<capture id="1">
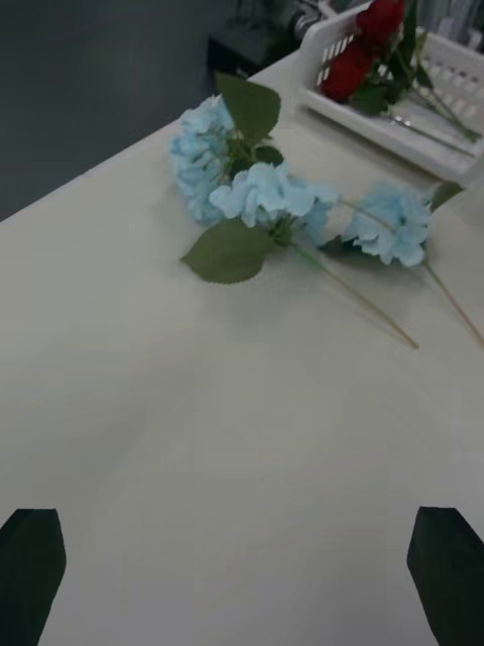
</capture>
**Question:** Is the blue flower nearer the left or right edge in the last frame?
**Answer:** right

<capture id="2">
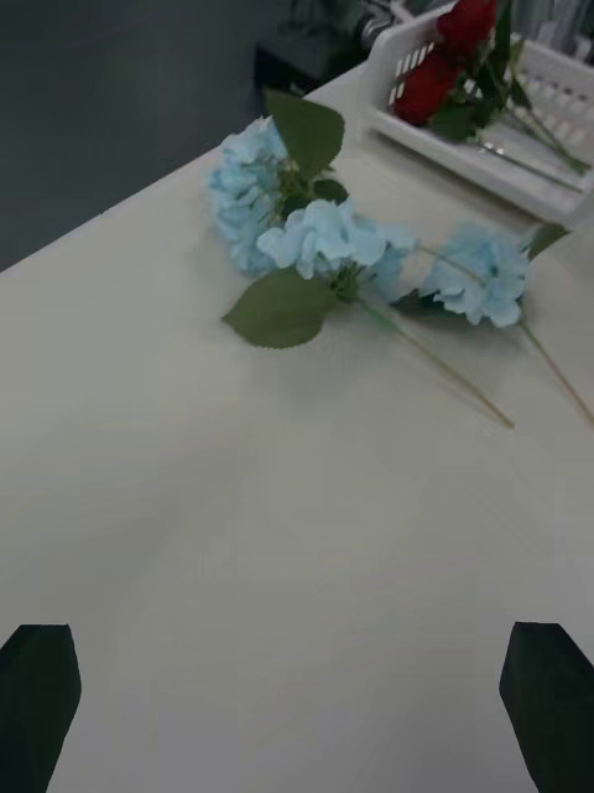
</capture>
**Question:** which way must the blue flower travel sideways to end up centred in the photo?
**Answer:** left

